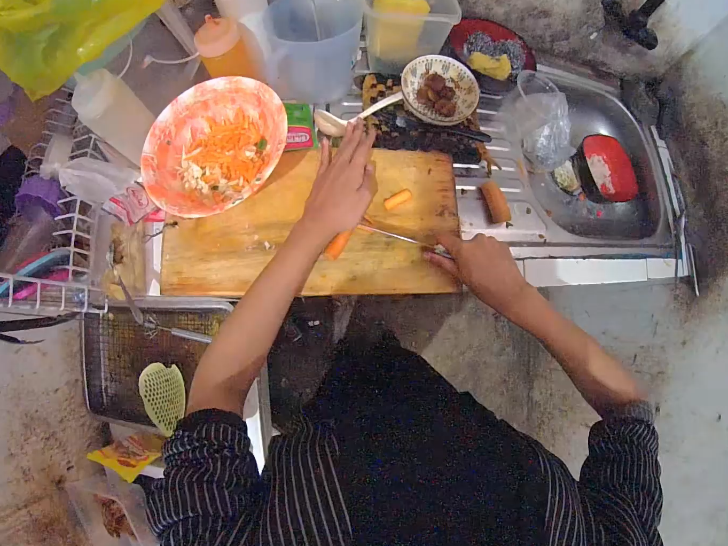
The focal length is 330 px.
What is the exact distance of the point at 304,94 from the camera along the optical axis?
42.8cm

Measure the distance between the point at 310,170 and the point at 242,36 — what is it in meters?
0.203

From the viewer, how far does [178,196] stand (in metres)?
0.345

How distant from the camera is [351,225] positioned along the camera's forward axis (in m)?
0.363

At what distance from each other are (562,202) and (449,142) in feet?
1.028

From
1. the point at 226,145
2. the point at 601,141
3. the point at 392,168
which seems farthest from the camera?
the point at 601,141

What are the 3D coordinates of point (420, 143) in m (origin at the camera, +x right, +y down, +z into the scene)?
(0.080, -0.182, 0.435)

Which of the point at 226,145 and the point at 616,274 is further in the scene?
the point at 616,274

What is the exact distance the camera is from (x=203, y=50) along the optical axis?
11.53 inches

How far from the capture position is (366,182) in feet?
1.220

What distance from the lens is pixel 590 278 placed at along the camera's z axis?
0.433m

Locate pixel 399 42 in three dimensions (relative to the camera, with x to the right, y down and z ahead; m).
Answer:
(0.056, -0.345, 0.402)

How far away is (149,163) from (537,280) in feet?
1.771

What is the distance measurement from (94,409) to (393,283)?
742mm

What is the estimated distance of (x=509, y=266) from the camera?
0.340m

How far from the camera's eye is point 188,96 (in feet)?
1.073

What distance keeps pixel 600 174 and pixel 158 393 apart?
3.528 ft

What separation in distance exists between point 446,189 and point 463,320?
92.9cm

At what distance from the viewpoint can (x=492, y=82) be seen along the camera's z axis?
442 millimetres

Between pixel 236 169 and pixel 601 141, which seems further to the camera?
pixel 601 141

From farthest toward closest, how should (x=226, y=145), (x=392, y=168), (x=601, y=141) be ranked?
(x=601, y=141) > (x=392, y=168) > (x=226, y=145)

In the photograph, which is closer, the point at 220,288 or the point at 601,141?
the point at 220,288

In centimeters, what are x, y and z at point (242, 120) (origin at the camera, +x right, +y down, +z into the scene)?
(-15.8, -20.0, 37.4)
